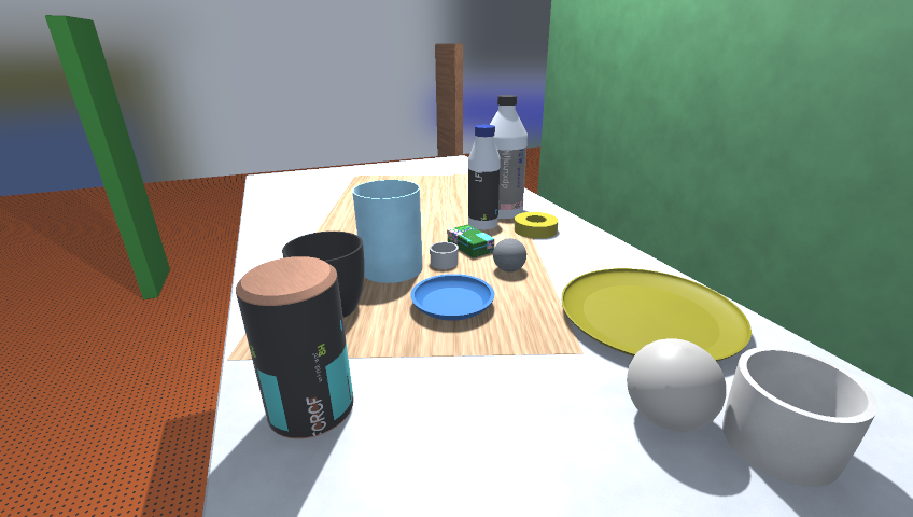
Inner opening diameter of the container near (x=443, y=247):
3 centimeters
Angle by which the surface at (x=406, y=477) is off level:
0 deg
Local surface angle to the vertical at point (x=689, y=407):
12 deg
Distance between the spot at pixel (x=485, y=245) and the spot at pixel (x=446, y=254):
7 centimeters
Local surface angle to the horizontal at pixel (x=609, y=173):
90 deg
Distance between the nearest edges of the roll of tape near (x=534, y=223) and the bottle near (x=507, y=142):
3 centimeters
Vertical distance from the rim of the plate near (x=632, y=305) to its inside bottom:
1 centimeter
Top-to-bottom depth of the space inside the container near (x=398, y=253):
10 centimeters
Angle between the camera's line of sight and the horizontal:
25 deg
